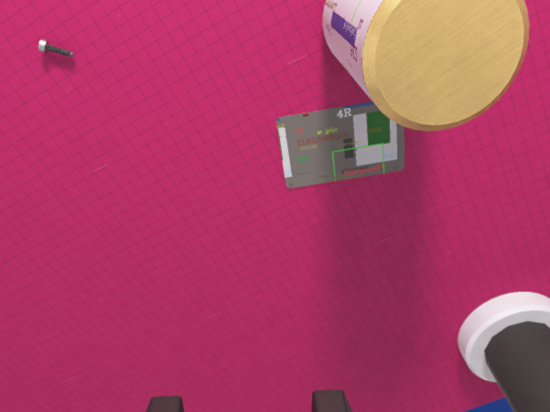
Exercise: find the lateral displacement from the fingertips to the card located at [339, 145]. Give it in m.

About 0.065 metres to the right, I think.

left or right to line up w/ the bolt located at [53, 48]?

Left for the bolt located at [53, 48].

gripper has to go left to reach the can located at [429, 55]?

No.

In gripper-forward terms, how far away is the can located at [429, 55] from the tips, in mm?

Around 104 millimetres forward.

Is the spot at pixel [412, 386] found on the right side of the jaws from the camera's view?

Yes.

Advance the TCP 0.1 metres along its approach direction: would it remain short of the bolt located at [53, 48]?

Yes.

